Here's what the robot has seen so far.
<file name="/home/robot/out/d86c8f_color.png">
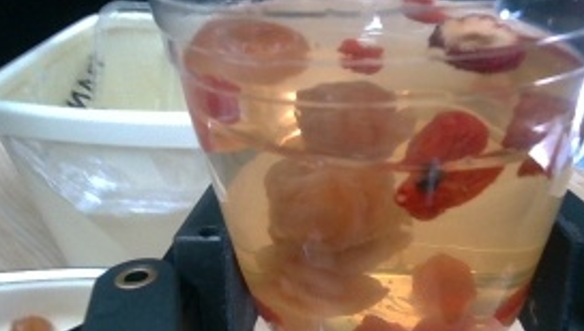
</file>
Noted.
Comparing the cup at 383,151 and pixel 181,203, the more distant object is pixel 181,203.
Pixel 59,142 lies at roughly 25.6 centimeters from the camera.
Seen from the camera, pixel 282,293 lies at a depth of 7.2 centimeters.
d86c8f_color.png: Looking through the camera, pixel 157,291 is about 6.7 centimeters away.
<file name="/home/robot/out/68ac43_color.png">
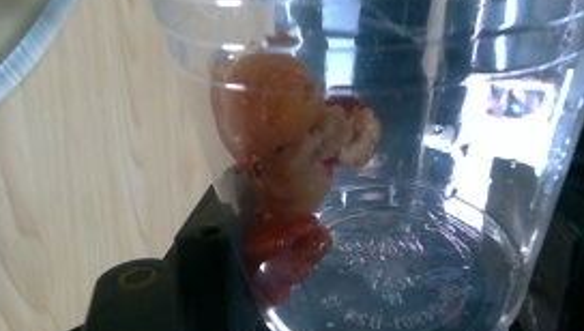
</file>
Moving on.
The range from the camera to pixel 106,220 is 34.1 centimeters.
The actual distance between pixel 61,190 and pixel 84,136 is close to 3.7 centimeters.
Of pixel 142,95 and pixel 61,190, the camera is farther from pixel 142,95.
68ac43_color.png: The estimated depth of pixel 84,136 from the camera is 31.0 centimeters.
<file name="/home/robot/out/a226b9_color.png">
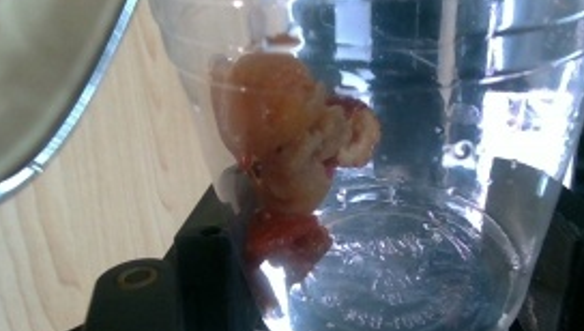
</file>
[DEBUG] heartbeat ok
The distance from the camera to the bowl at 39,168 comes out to 11.3 centimeters.
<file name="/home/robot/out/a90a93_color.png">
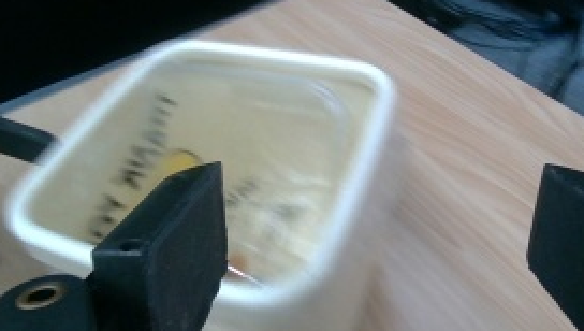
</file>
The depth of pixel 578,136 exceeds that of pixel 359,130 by 10.1 centimeters.
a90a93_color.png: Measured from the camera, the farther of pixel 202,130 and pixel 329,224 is pixel 202,130.
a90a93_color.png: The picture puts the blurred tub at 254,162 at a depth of 36.2 centimeters.
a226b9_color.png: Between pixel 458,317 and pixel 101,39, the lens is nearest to pixel 458,317.
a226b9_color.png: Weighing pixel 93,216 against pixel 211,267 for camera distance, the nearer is pixel 211,267.
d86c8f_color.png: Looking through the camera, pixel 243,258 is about 7.5 centimeters away.
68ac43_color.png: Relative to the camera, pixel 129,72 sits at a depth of 33.8 centimeters.
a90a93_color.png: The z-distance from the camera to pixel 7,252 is 40.0 centimeters.
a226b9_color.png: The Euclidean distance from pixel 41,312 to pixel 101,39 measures 20.6 centimeters.
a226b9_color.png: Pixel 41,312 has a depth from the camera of 27.4 centimeters.
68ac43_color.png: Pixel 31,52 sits 11.1 centimeters from the camera.
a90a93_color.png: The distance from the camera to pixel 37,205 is 22.9 centimeters.
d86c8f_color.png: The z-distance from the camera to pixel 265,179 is 6.1 centimeters.
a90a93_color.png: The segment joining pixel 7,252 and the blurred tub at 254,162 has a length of 22.0 centimeters.
